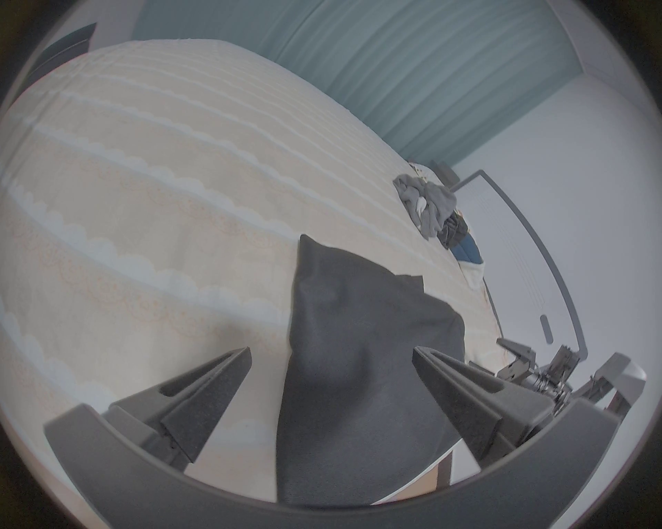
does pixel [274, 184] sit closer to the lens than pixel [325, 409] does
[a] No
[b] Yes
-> a
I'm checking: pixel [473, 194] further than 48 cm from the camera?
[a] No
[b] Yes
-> b
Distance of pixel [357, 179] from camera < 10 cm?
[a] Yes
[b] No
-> b
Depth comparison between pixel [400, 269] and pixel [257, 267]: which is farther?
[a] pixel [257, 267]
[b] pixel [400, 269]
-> b
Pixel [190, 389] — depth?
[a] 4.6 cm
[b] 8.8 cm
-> a
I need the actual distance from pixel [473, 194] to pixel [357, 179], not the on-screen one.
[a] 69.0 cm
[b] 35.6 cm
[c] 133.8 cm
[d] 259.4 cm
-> c
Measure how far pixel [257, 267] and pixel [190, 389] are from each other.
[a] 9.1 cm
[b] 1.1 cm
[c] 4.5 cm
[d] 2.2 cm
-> a
